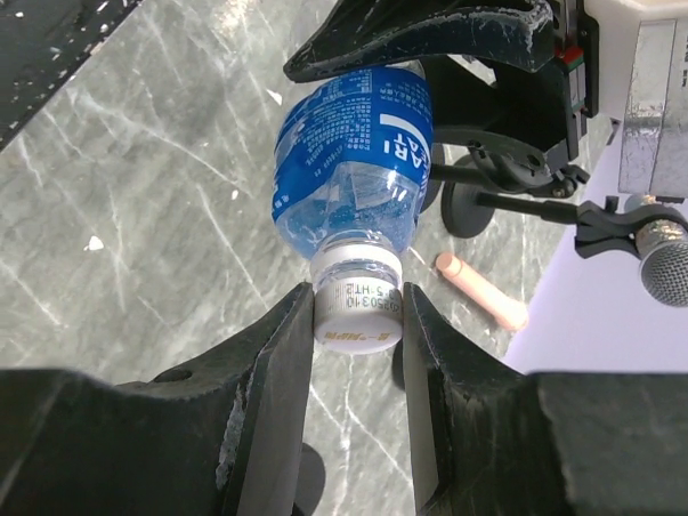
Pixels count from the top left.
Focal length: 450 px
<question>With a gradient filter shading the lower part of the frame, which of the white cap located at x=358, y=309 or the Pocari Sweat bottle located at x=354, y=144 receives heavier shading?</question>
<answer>The white cap.</answer>
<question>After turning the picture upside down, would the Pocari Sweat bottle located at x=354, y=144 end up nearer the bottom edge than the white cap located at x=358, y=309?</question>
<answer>Yes.</answer>
